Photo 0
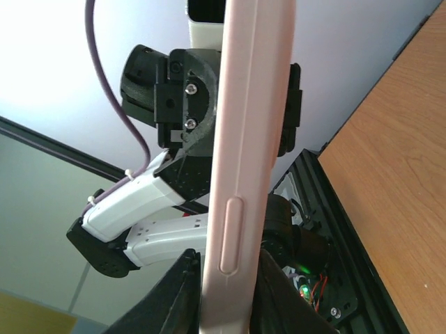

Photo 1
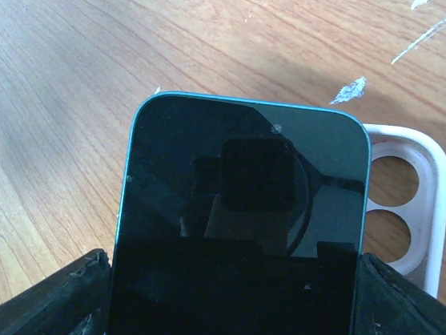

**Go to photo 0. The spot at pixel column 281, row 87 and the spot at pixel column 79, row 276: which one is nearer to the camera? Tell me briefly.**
Closer: the spot at pixel column 281, row 87

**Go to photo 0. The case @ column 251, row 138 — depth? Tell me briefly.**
Around 6.3 cm.

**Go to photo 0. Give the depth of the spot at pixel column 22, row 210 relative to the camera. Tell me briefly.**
Somewhere near 91.1 cm.

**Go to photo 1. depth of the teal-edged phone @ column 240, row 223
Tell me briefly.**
Looks like 8.9 cm.

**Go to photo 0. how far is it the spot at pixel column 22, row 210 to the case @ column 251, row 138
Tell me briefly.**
About 110.2 cm, straight-line.

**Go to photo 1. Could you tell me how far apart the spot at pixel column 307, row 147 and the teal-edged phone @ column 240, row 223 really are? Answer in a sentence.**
My estimate is 2.9 cm.

